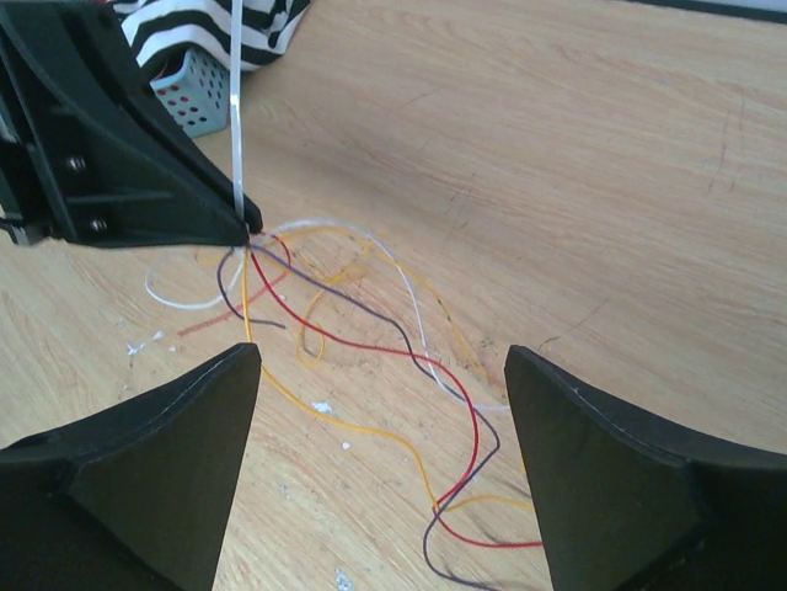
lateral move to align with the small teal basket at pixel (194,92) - left 19.8 cm
